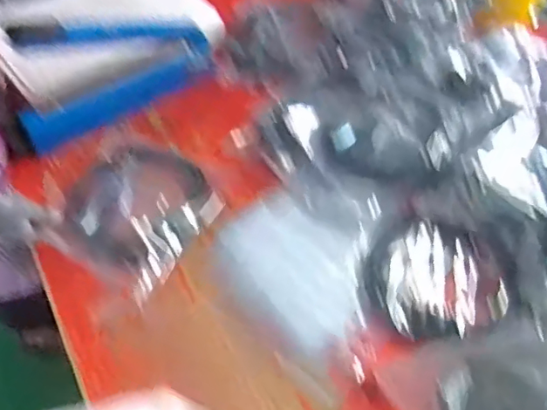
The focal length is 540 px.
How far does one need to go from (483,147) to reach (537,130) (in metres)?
0.09

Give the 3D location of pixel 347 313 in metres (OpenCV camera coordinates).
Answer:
(0.116, 0.170, 0.840)

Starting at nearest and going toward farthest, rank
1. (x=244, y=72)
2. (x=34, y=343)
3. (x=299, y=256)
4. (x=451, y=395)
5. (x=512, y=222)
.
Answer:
1. (x=451, y=395)
2. (x=512, y=222)
3. (x=299, y=256)
4. (x=244, y=72)
5. (x=34, y=343)

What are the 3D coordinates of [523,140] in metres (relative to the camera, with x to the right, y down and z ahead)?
(0.412, -0.106, 0.866)

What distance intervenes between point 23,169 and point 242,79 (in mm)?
442

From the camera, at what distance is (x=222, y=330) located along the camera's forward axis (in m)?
0.81

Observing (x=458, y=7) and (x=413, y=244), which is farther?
(x=458, y=7)

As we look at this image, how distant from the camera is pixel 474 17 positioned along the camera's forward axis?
1.11 meters

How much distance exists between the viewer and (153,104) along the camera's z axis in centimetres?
108.3

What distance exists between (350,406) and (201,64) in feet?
2.33

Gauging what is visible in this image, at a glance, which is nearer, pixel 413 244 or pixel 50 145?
pixel 413 244

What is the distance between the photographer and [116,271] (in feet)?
2.77

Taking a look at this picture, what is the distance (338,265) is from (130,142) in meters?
0.44

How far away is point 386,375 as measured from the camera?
2.550 ft

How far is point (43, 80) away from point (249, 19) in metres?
0.45

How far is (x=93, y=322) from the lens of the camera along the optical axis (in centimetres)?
81.2

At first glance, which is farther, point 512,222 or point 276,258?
point 276,258

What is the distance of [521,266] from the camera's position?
80.1 cm

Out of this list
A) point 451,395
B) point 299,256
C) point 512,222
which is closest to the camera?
point 451,395

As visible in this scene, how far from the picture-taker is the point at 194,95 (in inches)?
43.00

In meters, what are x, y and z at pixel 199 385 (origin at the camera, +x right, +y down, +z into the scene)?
(-0.105, 0.257, 0.777)

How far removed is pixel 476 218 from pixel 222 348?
17.57 inches

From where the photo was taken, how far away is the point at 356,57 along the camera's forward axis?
112.1 cm
